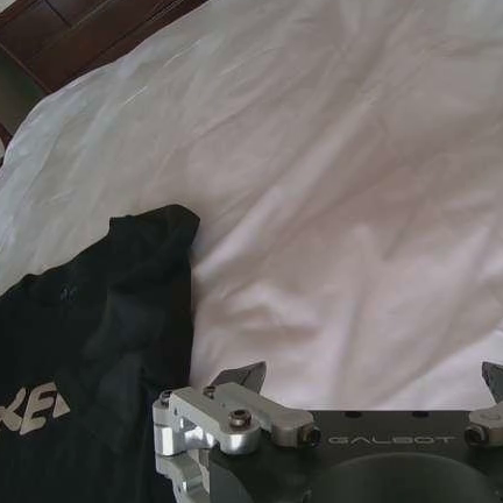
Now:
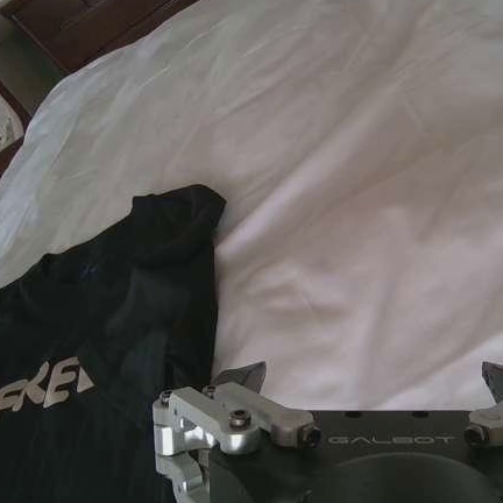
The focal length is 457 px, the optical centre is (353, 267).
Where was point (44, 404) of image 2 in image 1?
[21, 431]
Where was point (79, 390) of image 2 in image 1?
[56, 416]
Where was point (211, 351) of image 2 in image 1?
[186, 373]
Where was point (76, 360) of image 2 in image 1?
[53, 385]
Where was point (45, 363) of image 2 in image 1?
[22, 390]
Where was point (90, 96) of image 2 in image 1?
[70, 115]
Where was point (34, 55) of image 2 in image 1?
[15, 74]
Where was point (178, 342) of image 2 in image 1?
[152, 366]
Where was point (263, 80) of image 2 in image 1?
[239, 100]
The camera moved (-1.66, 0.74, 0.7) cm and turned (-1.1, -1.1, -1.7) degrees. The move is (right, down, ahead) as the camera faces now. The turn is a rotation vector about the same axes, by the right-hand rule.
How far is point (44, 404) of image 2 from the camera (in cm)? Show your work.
Same point in image 1: (21, 431)
Lens distortion: too large to triangulate
Estimated depth ~ 42.6 cm
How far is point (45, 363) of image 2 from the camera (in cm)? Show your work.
Same point in image 1: (22, 390)
Lens distortion: too large to triangulate
Estimated depth ~ 46.9 cm
